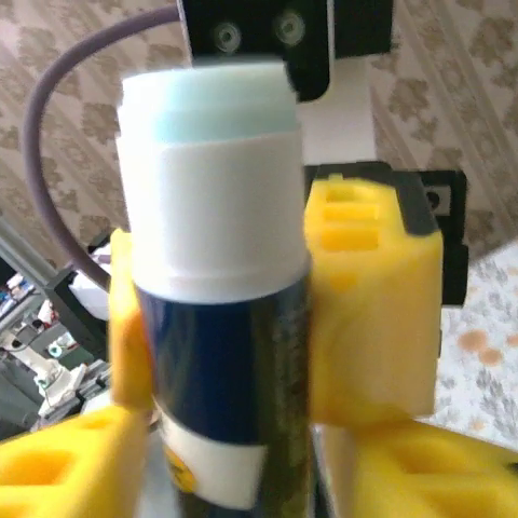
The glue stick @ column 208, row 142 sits 6.8 cm from the gripper's fingertips.
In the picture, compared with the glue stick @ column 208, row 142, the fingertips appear lower.
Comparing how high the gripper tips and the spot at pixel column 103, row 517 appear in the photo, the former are higher.
